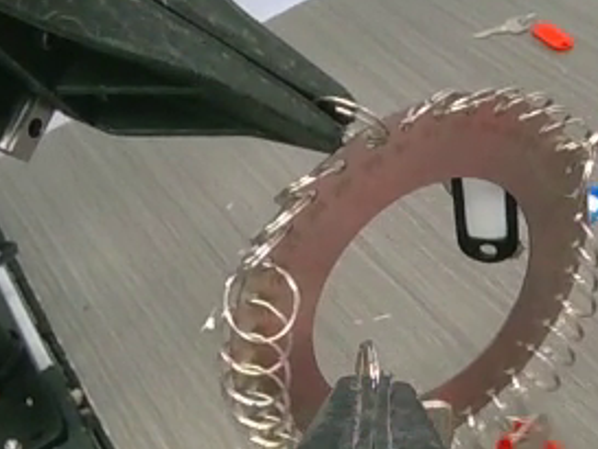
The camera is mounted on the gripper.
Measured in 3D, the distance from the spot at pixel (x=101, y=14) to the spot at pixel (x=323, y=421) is 13 cm.
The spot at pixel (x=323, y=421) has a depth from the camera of 12 cm.
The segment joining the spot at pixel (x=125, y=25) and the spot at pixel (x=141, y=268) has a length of 49 cm.
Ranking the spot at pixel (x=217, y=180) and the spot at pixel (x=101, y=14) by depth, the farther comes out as the spot at pixel (x=217, y=180).
